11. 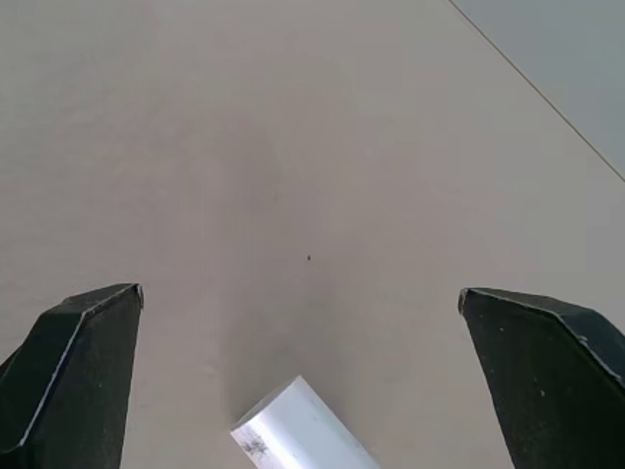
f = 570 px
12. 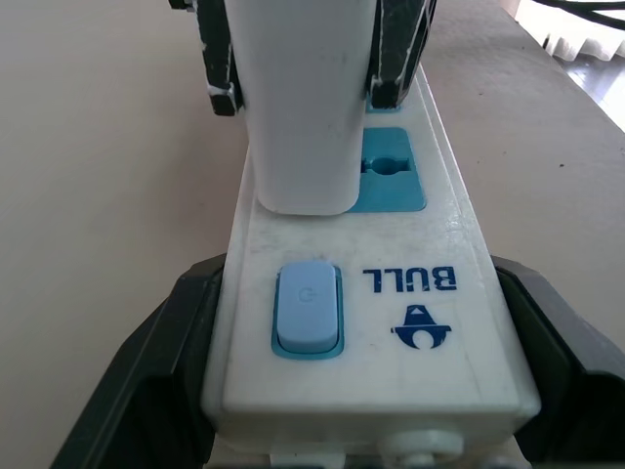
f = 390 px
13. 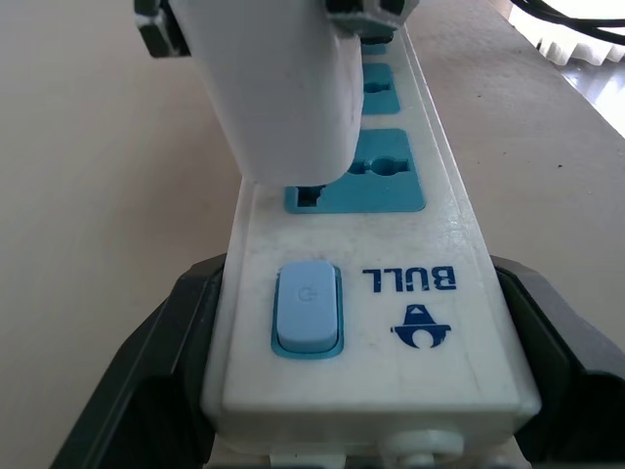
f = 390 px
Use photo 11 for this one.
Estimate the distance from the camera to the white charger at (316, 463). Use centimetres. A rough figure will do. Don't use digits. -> seventeen centimetres
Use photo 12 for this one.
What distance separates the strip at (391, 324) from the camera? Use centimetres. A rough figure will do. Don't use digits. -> seven centimetres
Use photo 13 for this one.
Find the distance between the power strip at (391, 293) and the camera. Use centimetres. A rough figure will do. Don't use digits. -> eight centimetres
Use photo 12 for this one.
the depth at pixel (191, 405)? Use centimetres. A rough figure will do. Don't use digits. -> six centimetres
